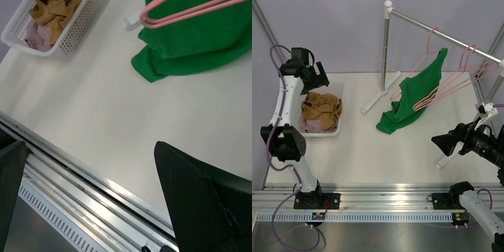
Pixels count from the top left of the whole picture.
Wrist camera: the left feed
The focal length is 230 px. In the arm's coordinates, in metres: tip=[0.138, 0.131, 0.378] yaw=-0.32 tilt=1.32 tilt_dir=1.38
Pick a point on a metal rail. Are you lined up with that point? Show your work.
Metal rail: pixel (96, 177)
Spot straight below the gripper: (173, 192)
Offset right in the picture ~ -0.171 m
Offset up in the picture ~ 0.043 m
Picture right, in the arm's axes = (cos(yaw), sin(yaw)) = (cos(-0.32), sin(-0.32)) = (0.949, -0.315)
Picture up, in the arm's axes = (-sin(yaw), cos(yaw)) = (0.315, 0.949)
Move = offset right * picture right + offset up * picture up = -0.171 * (0.949, -0.315) + 0.043 * (0.315, 0.949) = (-0.149, 0.095) m
Target = tip + move = (0.138, 0.131) + (-0.149, 0.095) = (-0.011, 0.226) m
Distance to move = sqrt((-0.149)**2 + 0.095**2) = 0.177 m
Lined up (within 0.02 m)? 0.177 >= 0.02, so no
